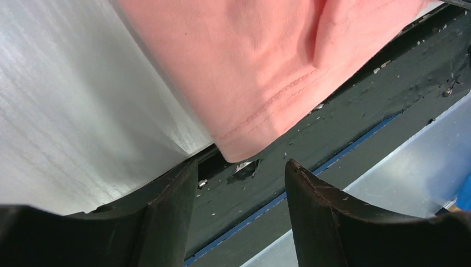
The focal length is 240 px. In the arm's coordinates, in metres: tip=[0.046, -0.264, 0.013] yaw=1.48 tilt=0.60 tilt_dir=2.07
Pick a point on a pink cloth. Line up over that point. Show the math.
Pink cloth: pixel (257, 57)
Spot straight below the gripper: (235, 160)
Gap right in the picture ≈ 0.008 m
Gap up in the picture ≈ 0.065 m
Picture right, in the arm's axes = (cos(yaw), sin(yaw)) = (cos(1.48), sin(1.48)) = (0.091, 0.996)
Picture up, in the arm's axes = (-sin(yaw), cos(yaw)) = (-0.996, 0.091)
Move = gap right · picture right + gap up · picture up = 0.008 · (0.091, 0.996) + 0.065 · (-0.996, 0.091) = (-0.064, 0.014) m
Target = tip + move = (0.046, -0.264) + (-0.064, 0.014) = (-0.018, -0.250) m
Length of the move = √((-0.064)² + 0.014²) = 0.066 m
Lined up to begin with (within 0.02 m)? 0.066 ≥ 0.02, so no
